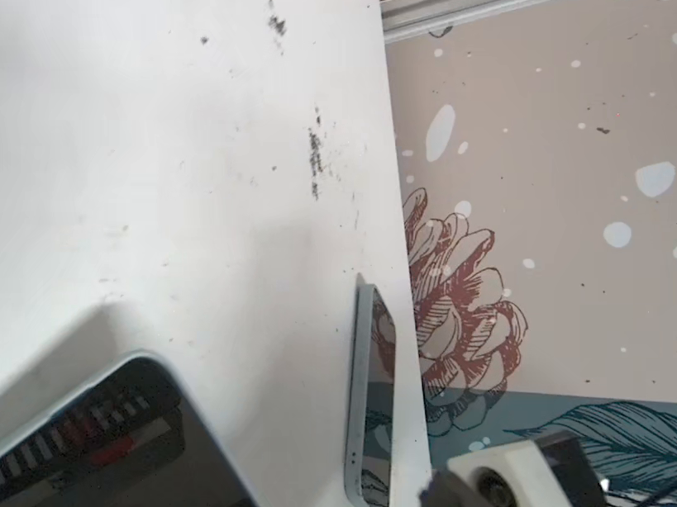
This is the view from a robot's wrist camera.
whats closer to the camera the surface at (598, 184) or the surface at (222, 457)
the surface at (222, 457)
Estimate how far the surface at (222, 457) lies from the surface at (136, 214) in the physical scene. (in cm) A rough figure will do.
approximately 8 centimeters
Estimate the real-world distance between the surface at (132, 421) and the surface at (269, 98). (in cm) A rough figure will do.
approximately 22 centimeters
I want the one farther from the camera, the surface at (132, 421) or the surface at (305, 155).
the surface at (305, 155)
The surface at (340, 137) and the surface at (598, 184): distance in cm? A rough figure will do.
approximately 33 centimeters
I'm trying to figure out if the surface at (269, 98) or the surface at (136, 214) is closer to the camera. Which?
the surface at (136, 214)
